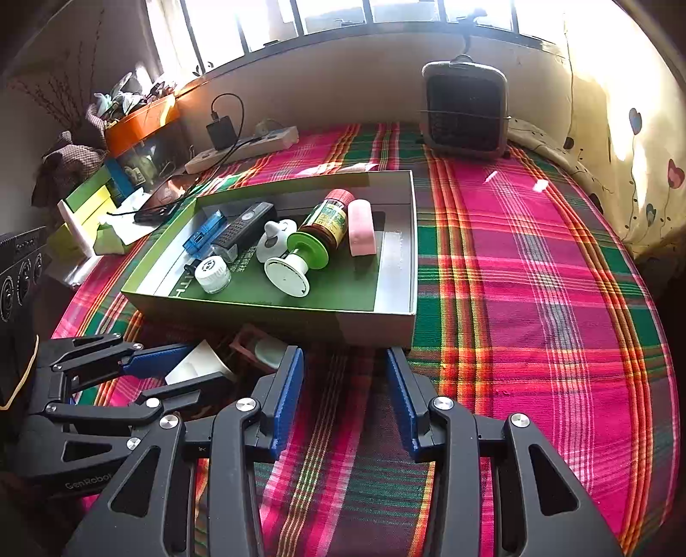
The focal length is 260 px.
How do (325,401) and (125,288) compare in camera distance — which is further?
(125,288)

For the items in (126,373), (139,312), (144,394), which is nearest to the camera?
(144,394)

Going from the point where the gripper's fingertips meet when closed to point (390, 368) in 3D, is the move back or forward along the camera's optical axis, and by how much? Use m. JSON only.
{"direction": "back", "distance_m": 0.022}

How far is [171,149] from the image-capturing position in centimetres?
53.4

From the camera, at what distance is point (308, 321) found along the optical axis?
13.7 cm

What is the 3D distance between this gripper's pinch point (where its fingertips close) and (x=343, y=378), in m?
0.018

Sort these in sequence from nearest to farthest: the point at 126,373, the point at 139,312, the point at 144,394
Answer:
the point at 144,394
the point at 126,373
the point at 139,312

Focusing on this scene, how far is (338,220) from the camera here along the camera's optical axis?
0.191 meters

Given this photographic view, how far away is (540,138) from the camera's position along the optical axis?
0.994 ft

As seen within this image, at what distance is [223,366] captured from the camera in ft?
0.451

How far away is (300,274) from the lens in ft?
0.523

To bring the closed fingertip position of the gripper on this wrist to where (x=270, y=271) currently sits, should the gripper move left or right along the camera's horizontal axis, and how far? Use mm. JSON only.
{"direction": "left", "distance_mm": 48}

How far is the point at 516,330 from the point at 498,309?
0.062ft

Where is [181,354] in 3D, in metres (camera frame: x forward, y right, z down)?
(0.146, -0.104, 0.044)

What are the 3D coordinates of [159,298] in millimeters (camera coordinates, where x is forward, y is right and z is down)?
(162, -135, 8)

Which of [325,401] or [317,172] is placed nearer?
[325,401]

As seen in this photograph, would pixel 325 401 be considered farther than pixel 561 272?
No

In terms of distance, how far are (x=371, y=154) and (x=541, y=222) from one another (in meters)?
0.243

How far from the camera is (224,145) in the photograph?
451mm

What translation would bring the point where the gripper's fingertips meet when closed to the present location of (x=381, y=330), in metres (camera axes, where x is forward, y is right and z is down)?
(0.003, 0.020, -0.015)

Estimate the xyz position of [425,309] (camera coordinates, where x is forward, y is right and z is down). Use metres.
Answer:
(0.159, 0.053, 0.014)

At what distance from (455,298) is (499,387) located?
0.064 meters

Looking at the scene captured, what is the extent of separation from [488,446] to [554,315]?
0.125m

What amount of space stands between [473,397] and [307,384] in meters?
0.091

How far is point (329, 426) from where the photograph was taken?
0.124 metres

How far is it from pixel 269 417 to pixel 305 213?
20.9cm

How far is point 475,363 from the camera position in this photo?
12.9 cm
